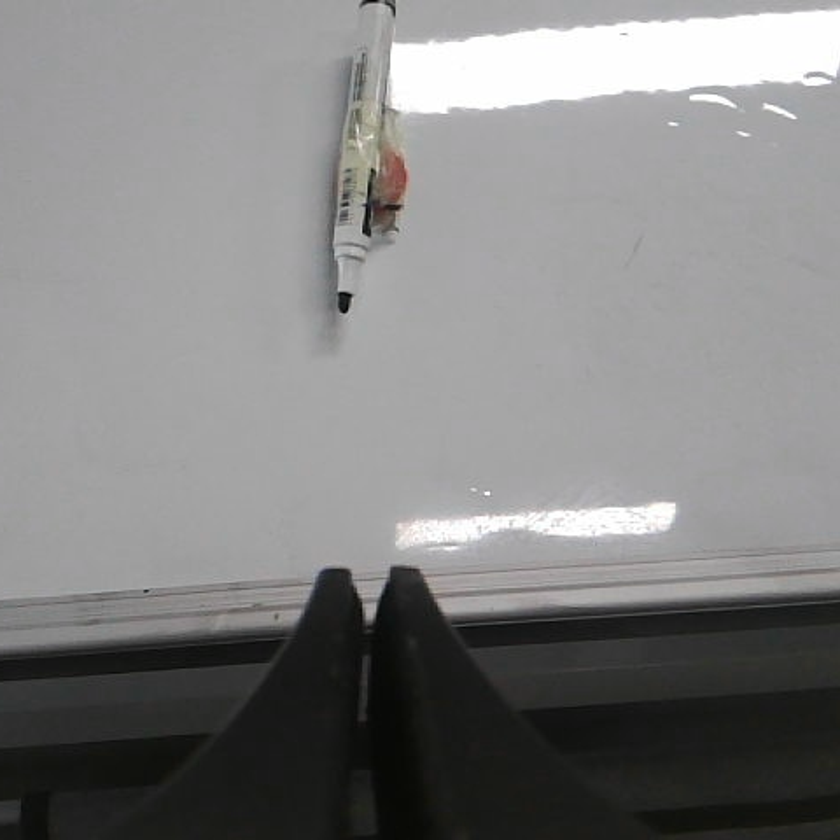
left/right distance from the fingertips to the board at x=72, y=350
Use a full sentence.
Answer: For the fingers to line up with the board, the hand should shift 11.3 centimeters to the left.
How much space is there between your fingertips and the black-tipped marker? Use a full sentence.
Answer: The black-tipped marker is located 25.8 centimeters from the end effector's fingertips.
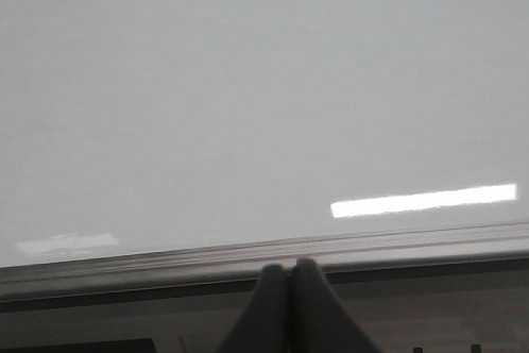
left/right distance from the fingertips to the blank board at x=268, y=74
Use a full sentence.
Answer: For the fingers to line up with the blank board, the hand should shift 1.2 centimeters to the left.
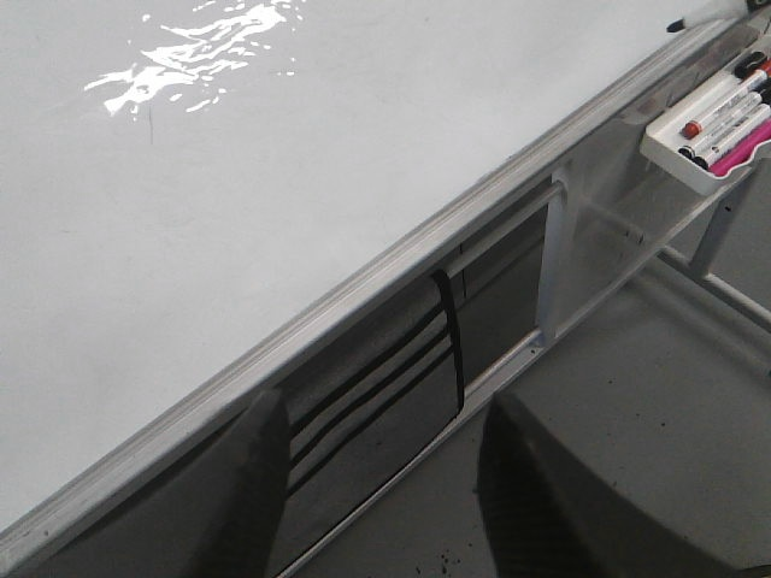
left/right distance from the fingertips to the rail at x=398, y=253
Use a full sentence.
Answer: For the fingers to line up with the rail at x=398, y=253, the hand should shift 1.1 centimeters to the right.
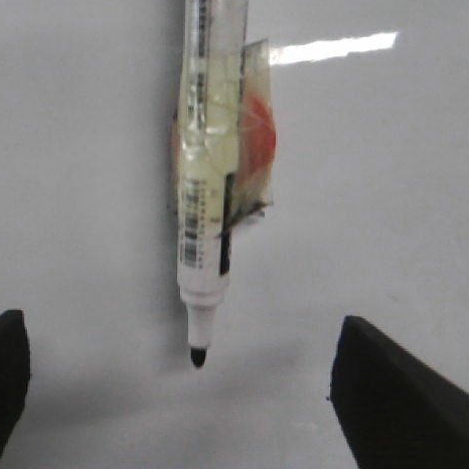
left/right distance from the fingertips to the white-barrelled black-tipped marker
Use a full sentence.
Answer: For the fingers to line up with the white-barrelled black-tipped marker, the hand should shift 0.6 centimeters to the right.
